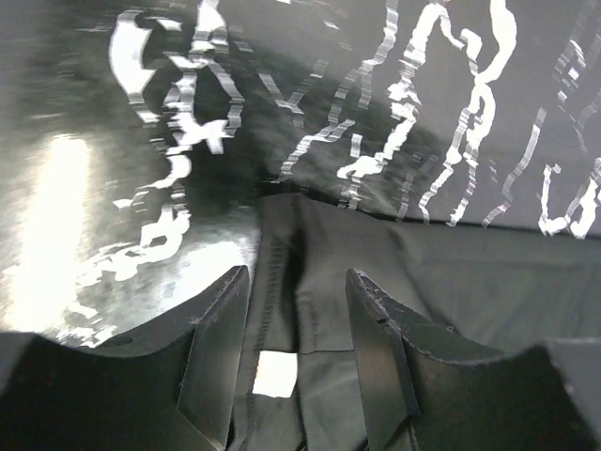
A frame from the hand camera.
farther one between the spot at pixel (x=87, y=291) and the white label located at (x=274, y=374): white label located at (x=274, y=374)
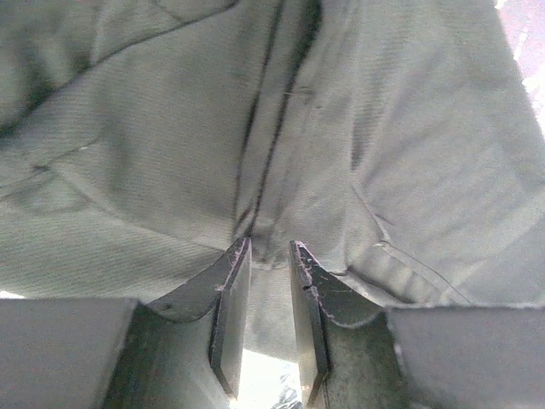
farther one between the spot at pixel (x=464, y=67) and the spot at pixel (x=323, y=282): spot at pixel (x=464, y=67)
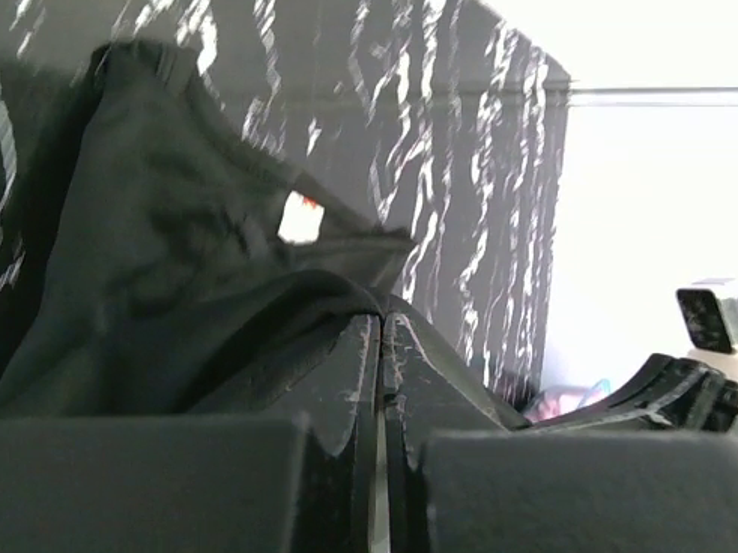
farther one between the spot at pixel (x=532, y=352) and the cloth located at (x=163, y=260): spot at pixel (x=532, y=352)
